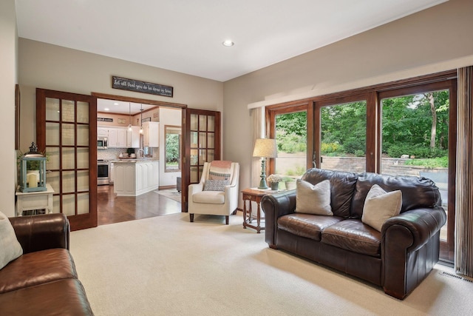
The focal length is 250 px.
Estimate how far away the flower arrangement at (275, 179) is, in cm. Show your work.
Edge pixels: (266, 178), (282, 177)
Physical span ≈ 24.6 cm
Span in the image = √((282 - 266)² + (178 - 177)²) = 16 px
Depth = focal length · physical span / span in the image = 250 · 24.6 / 16 = 384.4 cm
